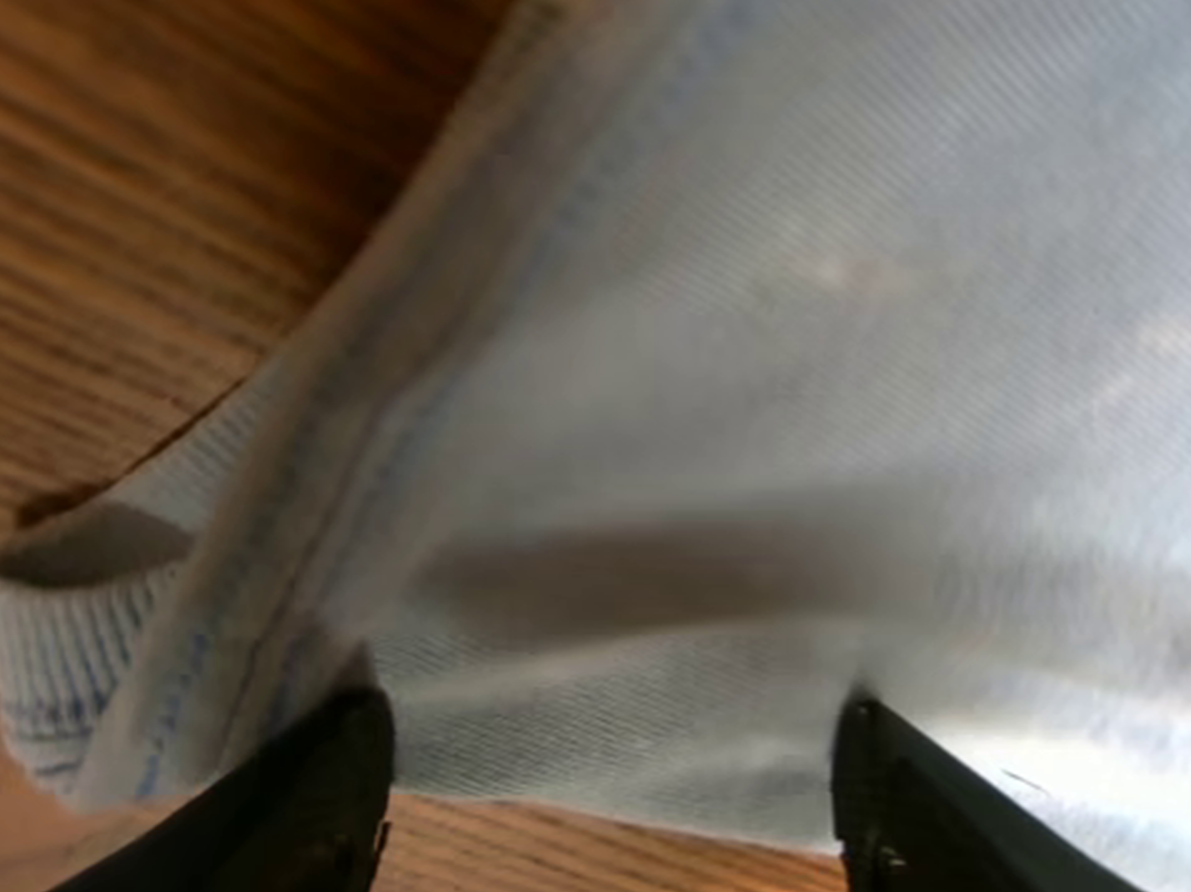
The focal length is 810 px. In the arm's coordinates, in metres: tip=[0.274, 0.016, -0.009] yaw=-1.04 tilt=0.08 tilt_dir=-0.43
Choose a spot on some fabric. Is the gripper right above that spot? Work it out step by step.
Fabric: pixel (845, 366)
Spot straight below the gripper: (607, 709)
Gap right in the image ≈ 0.024 m
Gap up in the image ≈ 0.044 m
Image right, in the arm's axes = (cos(yaw), sin(yaw)) = (cos(-1.04), sin(-1.04)) = (0.506, -0.862)
Image up, in the arm's axes = (-sin(yaw), cos(yaw)) = (0.862, 0.506)
Move = gap right · image right + gap up · image up = 0.024 · (0.506, -0.862) + 0.044 · (0.862, 0.506) = (0.050, 0.002) m
Goal = tip + move = (0.274, 0.016) + (0.050, 0.002) = (0.324, 0.018) m
Distance to move = √(0.050² + 0.002²) = 0.050 m
Lined up (within 0.02 m)? 0.050 ≥ 0.02, so no
